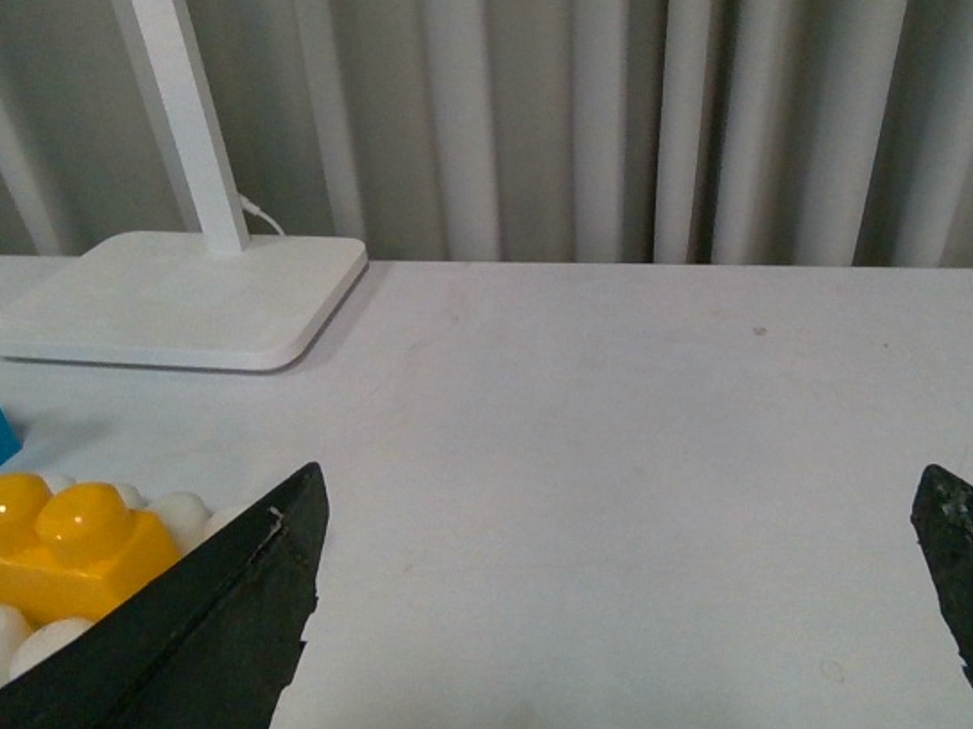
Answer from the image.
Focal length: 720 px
jaw tips to the yellow block forward along the gripper's pointing direction: 8.4cm.
required vertical end effector shift to the yellow block, wrist frame: Down: 11.0cm.
the yellow block sideways distance from gripper: Left: 16.3cm.
